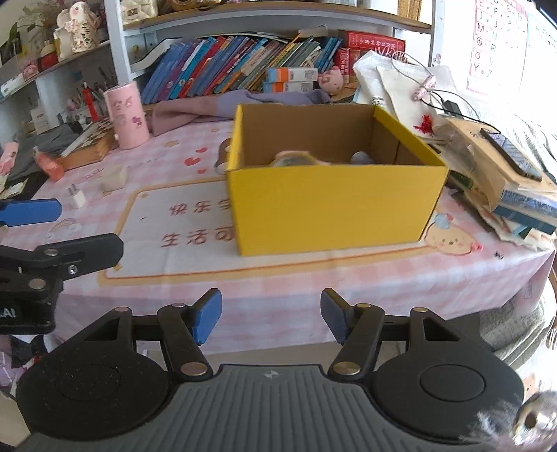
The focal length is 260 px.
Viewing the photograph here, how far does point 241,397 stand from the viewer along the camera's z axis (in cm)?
4.6

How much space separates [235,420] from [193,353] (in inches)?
1.02

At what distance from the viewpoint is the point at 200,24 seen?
0.642 m

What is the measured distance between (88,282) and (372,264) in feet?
1.152

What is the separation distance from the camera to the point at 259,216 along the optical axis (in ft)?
0.836

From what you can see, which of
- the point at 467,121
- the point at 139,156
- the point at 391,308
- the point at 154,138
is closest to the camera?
the point at 391,308

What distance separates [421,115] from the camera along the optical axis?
46.6cm

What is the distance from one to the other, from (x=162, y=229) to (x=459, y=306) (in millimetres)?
475

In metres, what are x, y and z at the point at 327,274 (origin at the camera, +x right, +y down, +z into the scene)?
(0.063, 0.046, 0.276)

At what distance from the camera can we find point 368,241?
0.292 metres

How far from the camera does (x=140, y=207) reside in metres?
0.374

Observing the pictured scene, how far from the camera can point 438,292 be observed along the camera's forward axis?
28.6 cm

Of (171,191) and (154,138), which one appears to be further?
(154,138)

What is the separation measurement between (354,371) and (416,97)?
0.631 metres

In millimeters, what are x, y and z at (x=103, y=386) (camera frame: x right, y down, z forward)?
(-37, 34, 41)

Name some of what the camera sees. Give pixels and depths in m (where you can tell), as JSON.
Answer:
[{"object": "cream block", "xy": [114, 178], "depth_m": 0.404}, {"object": "pink cylinder", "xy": [127, 116], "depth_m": 0.491}, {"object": "yellow cardboard box", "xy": [331, 205], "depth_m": 0.250}, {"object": "phone", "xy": [510, 153]}, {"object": "white charger plug", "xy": [77, 198], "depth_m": 0.377}]

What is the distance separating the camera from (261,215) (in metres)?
0.254

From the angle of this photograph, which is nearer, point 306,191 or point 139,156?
point 306,191
